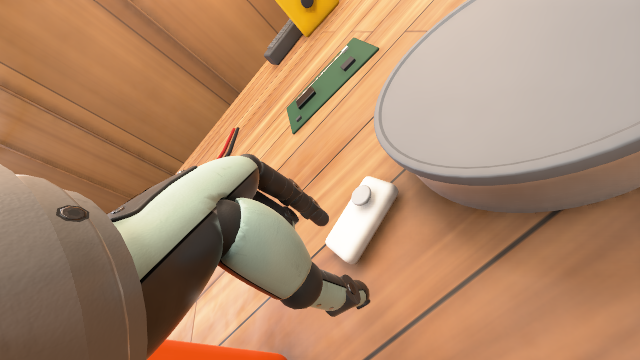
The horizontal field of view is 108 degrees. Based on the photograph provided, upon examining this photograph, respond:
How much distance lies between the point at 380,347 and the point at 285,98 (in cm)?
55.1

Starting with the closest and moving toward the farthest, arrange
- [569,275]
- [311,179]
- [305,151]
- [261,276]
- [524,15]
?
[261,276] < [569,275] < [524,15] < [311,179] < [305,151]

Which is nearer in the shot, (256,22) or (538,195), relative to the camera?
(538,195)

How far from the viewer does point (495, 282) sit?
133 mm

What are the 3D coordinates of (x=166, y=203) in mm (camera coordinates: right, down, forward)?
(-41, 6, 63)

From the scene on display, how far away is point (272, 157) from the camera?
1.479ft

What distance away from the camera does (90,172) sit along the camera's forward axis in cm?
142.4

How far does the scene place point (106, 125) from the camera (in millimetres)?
1329

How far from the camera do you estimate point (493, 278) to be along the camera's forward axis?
0.441ft

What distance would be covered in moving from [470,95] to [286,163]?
0.960 feet

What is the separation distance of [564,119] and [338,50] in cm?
48.0

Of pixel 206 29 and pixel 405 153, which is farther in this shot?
pixel 206 29

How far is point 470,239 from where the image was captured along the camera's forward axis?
15.2 centimetres

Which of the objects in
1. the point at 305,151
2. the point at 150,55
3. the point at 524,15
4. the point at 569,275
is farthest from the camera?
the point at 150,55

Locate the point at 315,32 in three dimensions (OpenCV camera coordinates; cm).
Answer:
(-1.4, -45.7, 73.4)

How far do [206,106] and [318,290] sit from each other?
1582mm

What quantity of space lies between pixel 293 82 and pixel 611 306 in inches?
24.79

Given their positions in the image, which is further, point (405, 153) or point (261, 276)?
point (405, 153)

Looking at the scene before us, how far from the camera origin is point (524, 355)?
112mm

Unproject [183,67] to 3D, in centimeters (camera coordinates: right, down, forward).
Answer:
(-74.9, -61.8, 130.0)

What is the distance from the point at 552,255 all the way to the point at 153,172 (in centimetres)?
185.2

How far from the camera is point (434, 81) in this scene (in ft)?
0.565

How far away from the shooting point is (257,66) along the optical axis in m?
1.405
